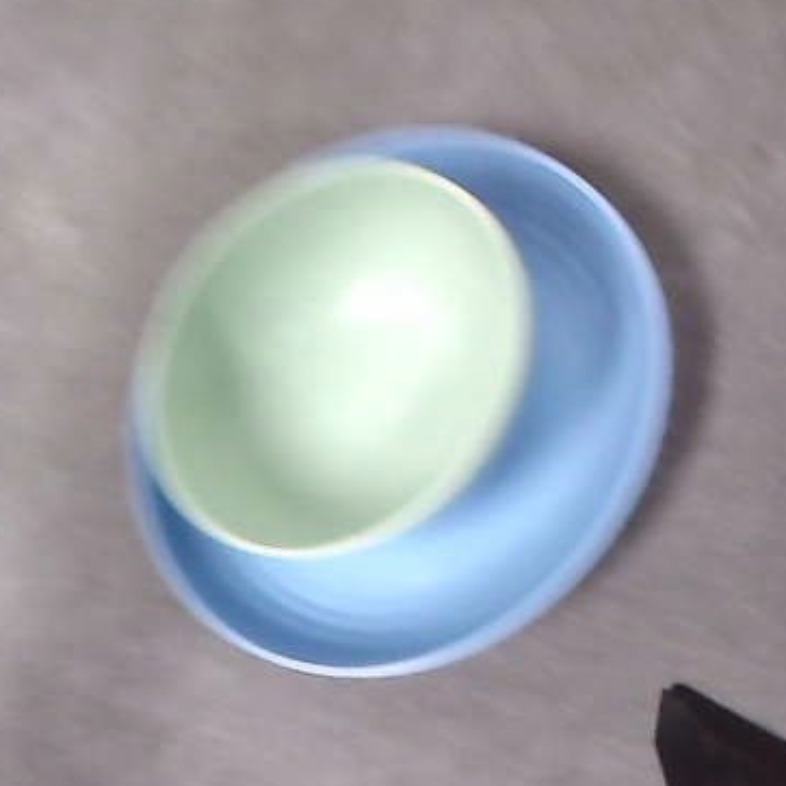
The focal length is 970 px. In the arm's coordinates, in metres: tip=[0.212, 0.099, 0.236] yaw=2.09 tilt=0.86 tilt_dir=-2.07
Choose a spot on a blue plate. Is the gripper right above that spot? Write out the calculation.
Blue plate: pixel (418, 600)
Where the gripper would land: (657, 781)
Error right in the picture ≈ -0.070 m
Error up in the picture ≈ 0.059 m
Picture right, in the arm's axes = (cos(yaw), sin(yaw)) = (cos(2.09), sin(2.09)) = (-0.496, 0.868)
Picture up, in the arm's axes = (-sin(yaw), cos(yaw)) = (-0.868, -0.496)
Move = error right × picture right + error up × picture up = -0.070 × (-0.496, 0.868) + 0.059 × (-0.868, -0.496) = (-0.016, -0.090) m
Goal = tip + move = (0.212, 0.099) + (-0.016, -0.090) = (0.196, 0.009) m
Distance to move = √((-0.016)² + (-0.090)²) = 0.091 m
Lined up (within 0.02 m)? 0.091 ≥ 0.02, so no
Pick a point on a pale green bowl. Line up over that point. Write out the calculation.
Pale green bowl: pixel (332, 373)
Where the gripper would land: (657, 781)
Error right in the picture ≈ -0.100 m
Error up in the picture ≈ 0.149 m
Picture right, in the arm's axes = (cos(yaw), sin(yaw)) = (cos(2.09), sin(2.09)) = (-0.496, 0.868)
Picture up, in the arm's axes = (-sin(yaw), cos(yaw)) = (-0.868, -0.496)
Move = error right × picture right + error up × picture up = -0.100 × (-0.496, 0.868) + 0.149 × (-0.868, -0.496) = (-0.080, -0.161) m
Goal = tip + move = (0.212, 0.099) + (-0.080, -0.161) = (0.132, -0.062) m
Distance to move = √((-0.080)² + (-0.161)²) = 0.180 m
Lined up to begin with (within 0.02 m)? 0.180 ≥ 0.02, so no
